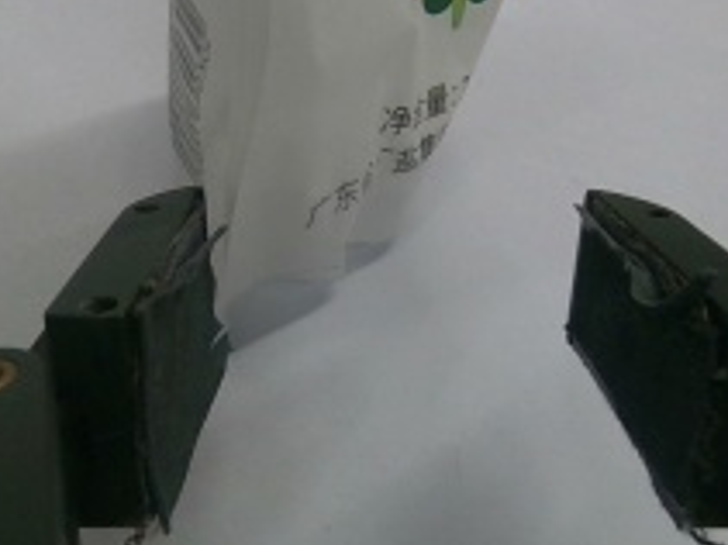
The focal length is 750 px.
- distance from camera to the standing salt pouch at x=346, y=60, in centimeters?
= 10.0
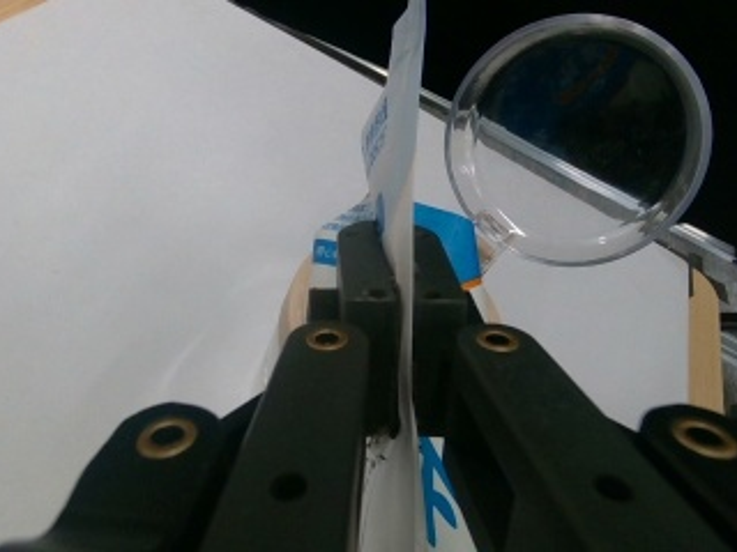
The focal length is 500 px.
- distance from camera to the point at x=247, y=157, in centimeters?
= 31.4
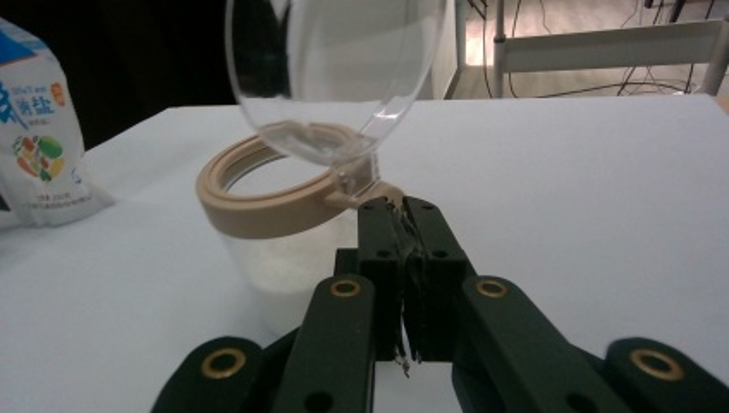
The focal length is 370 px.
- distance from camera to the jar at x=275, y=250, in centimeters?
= 15.9
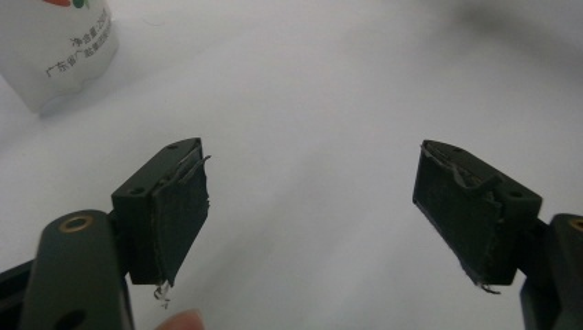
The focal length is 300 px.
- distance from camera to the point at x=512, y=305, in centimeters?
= 15.0
